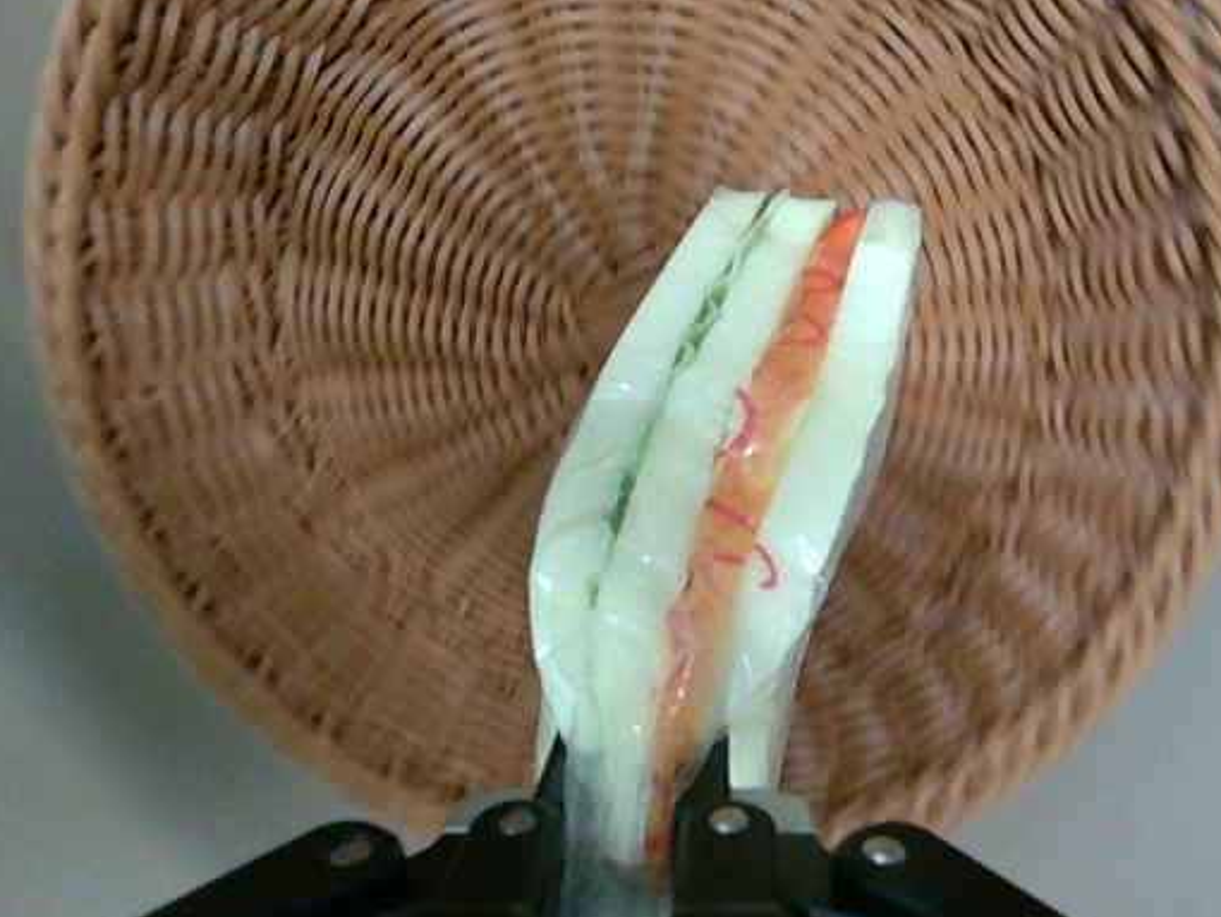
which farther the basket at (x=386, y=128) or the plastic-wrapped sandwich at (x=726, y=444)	basket
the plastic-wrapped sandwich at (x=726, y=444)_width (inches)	1.8
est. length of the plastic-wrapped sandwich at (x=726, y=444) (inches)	4.6
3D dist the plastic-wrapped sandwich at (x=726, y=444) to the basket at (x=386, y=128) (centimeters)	15.9
